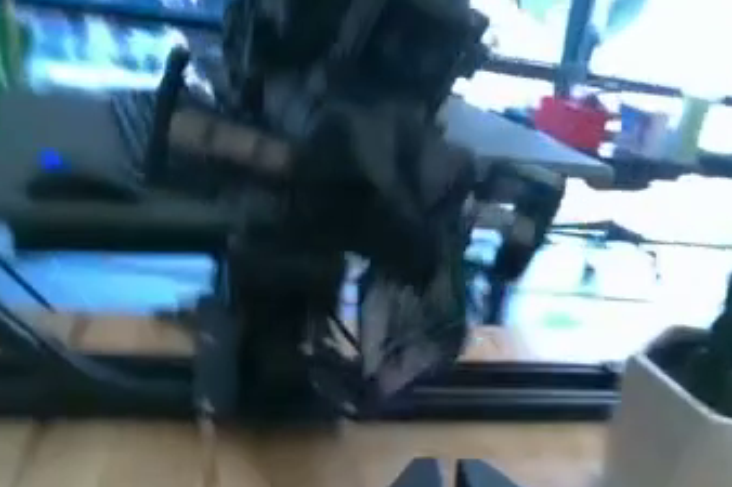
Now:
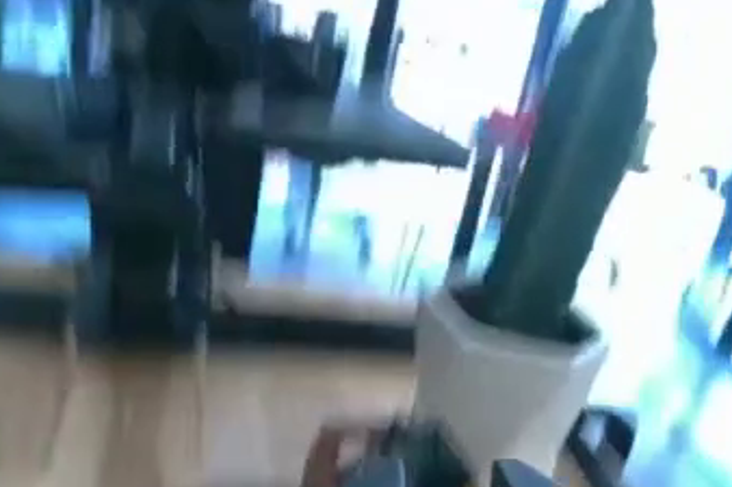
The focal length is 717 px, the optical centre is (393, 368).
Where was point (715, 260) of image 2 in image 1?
out of view
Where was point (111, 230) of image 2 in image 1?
[250, 310]
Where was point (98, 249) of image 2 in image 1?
[232, 331]
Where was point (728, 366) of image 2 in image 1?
out of view
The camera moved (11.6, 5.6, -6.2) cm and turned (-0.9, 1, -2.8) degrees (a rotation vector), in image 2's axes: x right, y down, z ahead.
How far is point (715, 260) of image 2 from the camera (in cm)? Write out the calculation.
In image 1: out of view, so can't triangulate
Depth by eye ≈ 339.5 cm
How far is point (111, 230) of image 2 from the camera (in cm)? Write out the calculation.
In image 1: (250, 310)
Lens distortion: small
With the camera's turn undone = (250, 310) rotated by (0.9, -1, 2.8) degrees = (240, 291)
Disparity in x = 240 − 111 = 129 px
Pixels from centre = 240 − 393 = -153 px
Depth = (focal length × move right − pixels from centre × move ahead) / disparity = (717 × 11.6 − (-153) × (-6.2)) / 129 = (8317.2 − 948.6) / 129 = 7368.6 / 129 = 57.1 cm
